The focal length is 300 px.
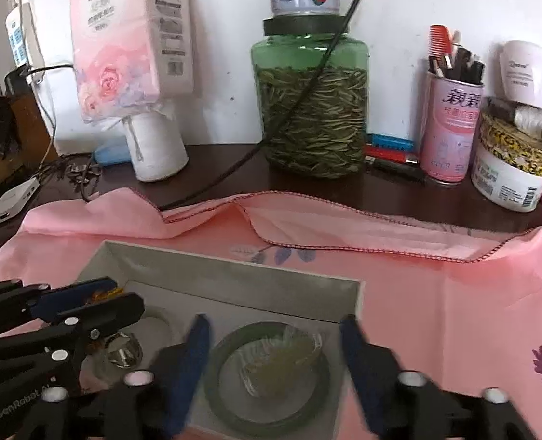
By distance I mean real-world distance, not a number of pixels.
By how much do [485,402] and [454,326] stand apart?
0.417 feet

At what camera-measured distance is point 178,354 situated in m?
0.08

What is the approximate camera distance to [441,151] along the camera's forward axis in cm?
27.6

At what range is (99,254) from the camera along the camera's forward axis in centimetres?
19.2

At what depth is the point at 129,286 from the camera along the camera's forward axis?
0.715ft

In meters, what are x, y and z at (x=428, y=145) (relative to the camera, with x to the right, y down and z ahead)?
(0.173, -0.086, 0.288)

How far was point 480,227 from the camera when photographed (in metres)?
0.23

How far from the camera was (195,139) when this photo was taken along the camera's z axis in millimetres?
439

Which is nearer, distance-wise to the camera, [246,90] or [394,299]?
[394,299]

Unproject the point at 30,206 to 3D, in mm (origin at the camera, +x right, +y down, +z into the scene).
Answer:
(-424, -37, 396)

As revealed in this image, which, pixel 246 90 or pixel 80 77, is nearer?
pixel 80 77

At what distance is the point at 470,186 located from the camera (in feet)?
0.94

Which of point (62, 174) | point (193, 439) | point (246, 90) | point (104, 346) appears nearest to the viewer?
point (193, 439)

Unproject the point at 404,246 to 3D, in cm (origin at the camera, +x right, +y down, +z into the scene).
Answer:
(10.0, 1.8, 20.6)

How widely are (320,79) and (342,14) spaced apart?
8.8 cm

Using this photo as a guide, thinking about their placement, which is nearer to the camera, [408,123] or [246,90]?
[408,123]

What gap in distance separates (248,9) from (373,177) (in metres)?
0.25

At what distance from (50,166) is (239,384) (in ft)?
2.07

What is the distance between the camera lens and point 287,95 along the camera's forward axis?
27.0 centimetres

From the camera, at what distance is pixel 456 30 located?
23.1 cm

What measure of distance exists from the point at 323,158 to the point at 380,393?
25.8 centimetres

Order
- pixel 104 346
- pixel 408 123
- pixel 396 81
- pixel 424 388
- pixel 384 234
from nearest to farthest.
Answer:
pixel 424 388
pixel 104 346
pixel 384 234
pixel 396 81
pixel 408 123

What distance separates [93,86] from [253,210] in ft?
0.82
